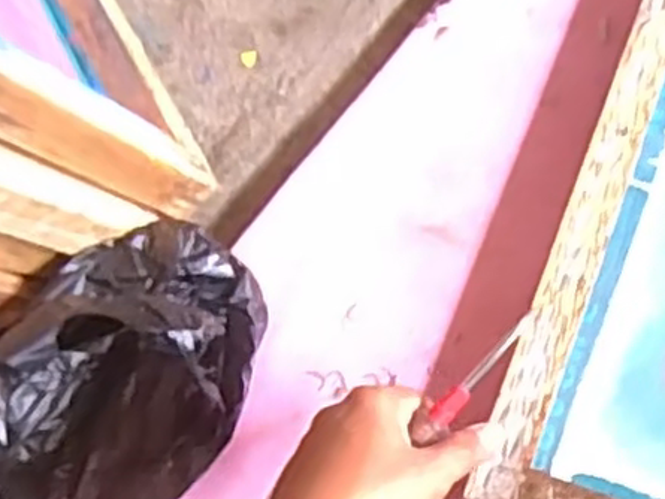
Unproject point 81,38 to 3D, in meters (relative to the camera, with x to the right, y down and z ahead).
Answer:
(-0.173, -0.148, 0.718)

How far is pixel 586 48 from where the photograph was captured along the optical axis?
672 mm

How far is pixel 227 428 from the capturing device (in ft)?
1.941

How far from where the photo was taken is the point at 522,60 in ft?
2.255

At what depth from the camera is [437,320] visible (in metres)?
0.633

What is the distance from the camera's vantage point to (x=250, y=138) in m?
0.724

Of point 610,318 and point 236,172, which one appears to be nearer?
point 610,318

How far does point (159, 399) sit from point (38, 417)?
0.235 ft

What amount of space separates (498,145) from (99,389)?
31.4 cm

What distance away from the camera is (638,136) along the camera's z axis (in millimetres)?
627

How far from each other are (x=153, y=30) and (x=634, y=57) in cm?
36.3

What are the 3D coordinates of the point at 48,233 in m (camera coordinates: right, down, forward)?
(-0.163, -0.008, 0.589)

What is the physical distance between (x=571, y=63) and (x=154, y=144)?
29.5 centimetres

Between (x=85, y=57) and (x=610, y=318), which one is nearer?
(x=610, y=318)

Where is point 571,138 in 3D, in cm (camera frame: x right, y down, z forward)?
(16.6, -7.7, 63.9)

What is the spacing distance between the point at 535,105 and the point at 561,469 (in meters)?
0.261

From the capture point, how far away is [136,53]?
721mm

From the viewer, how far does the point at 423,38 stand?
2.324ft

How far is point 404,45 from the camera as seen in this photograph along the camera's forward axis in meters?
0.711
